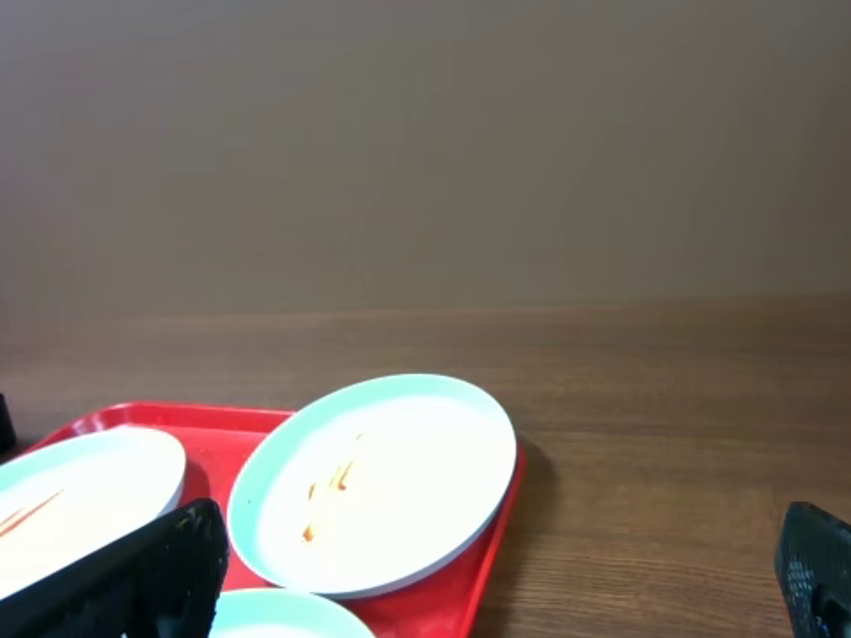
(1) side-to-side offset of the red tray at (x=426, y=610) from fingertips
Answer in mm. No need to be exact.
Solution: left by 40
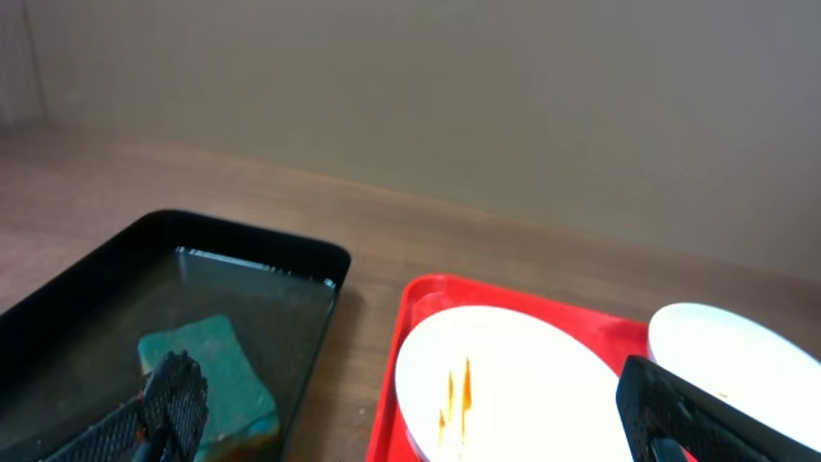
(2) side-to-side offset of the green sponge from fingertips
Answer in mm. No need to be exact.
Solution: left by 91
